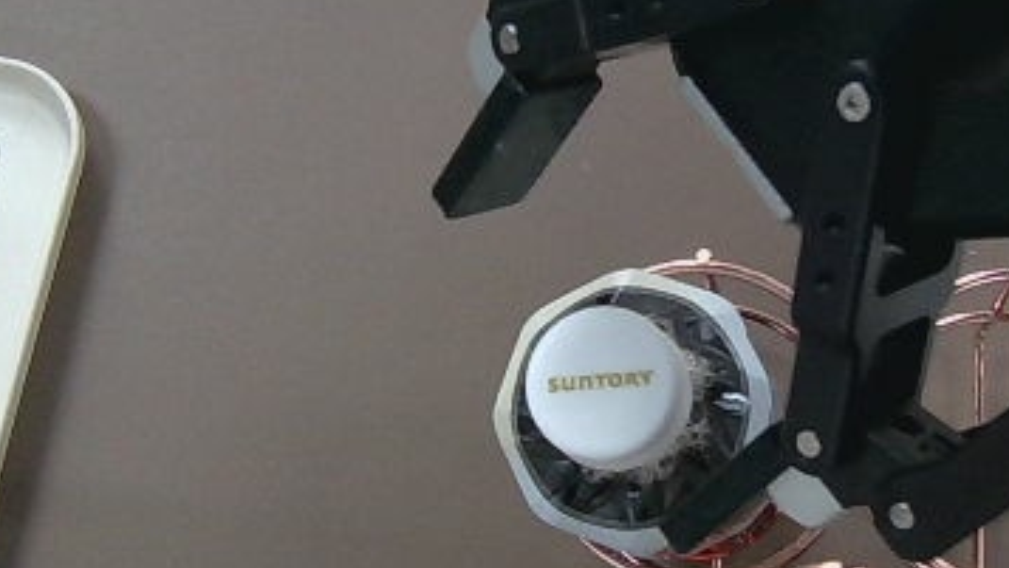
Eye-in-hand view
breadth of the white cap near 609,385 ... 1.6 inches
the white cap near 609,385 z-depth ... 12.0 inches
